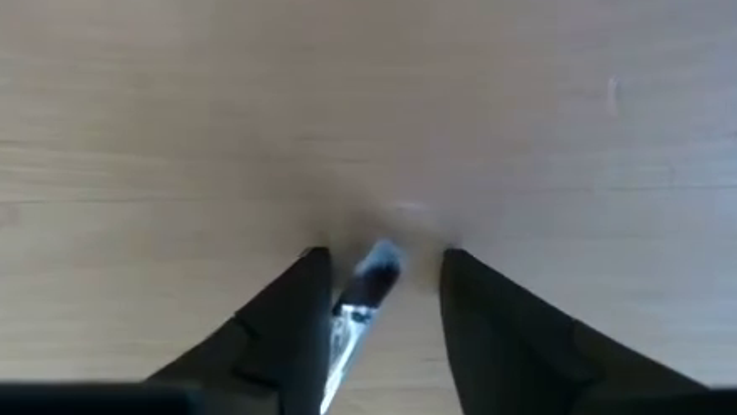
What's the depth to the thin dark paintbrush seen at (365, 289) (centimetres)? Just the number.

10

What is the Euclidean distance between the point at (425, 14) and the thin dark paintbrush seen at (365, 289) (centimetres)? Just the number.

5

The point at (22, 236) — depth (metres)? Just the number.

0.10

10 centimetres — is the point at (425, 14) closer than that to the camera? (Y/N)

Y.

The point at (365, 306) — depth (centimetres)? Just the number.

10

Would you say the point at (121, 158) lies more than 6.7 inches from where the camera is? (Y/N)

N.

